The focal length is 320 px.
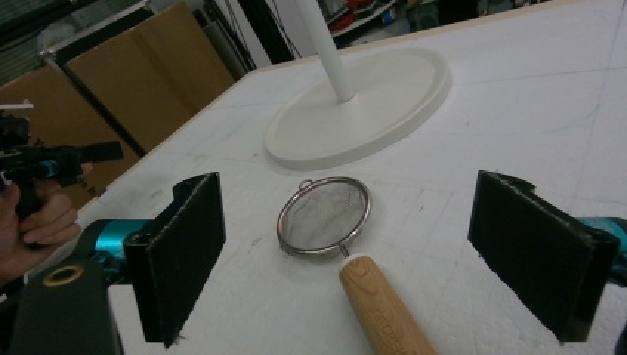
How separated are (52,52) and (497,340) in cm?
214.2

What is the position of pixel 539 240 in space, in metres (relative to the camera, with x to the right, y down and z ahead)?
(0.050, 0.014, 0.071)

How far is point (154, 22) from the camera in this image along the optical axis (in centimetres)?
178.6

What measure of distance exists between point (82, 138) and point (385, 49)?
1.750 metres

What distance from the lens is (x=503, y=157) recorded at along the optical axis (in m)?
0.202

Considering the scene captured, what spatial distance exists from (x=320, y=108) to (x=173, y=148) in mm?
312

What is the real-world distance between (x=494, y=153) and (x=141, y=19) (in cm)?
220.5

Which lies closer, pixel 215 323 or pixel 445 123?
pixel 215 323

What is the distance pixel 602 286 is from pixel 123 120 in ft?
6.712

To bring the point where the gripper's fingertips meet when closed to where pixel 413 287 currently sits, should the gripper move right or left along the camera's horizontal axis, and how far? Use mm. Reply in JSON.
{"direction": "right", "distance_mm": 43}

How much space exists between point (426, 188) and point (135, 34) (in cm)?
200.3

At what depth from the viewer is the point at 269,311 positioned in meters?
0.195

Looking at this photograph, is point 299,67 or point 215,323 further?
point 299,67

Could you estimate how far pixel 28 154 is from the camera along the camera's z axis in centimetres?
33.7

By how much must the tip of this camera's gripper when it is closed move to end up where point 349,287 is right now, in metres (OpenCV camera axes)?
(0.009, 0.048, 0.047)

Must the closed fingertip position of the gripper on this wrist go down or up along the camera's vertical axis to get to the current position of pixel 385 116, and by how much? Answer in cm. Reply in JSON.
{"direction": "up", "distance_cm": 6.1}

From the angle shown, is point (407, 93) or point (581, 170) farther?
point (407, 93)

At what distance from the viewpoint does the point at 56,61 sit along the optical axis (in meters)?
1.601

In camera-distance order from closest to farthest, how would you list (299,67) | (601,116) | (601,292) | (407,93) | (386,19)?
1. (601,292)
2. (601,116)
3. (407,93)
4. (299,67)
5. (386,19)

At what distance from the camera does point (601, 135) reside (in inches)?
7.18

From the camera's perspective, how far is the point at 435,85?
0.286 meters

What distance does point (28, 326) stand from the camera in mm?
46

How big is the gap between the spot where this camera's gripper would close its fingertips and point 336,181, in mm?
141

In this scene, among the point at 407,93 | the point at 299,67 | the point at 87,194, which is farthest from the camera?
the point at 87,194

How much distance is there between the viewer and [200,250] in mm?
82

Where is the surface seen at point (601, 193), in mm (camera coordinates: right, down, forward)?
(142, 8, 157)

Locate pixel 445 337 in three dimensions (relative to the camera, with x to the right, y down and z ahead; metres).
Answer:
(0.058, 0.071, 0.140)
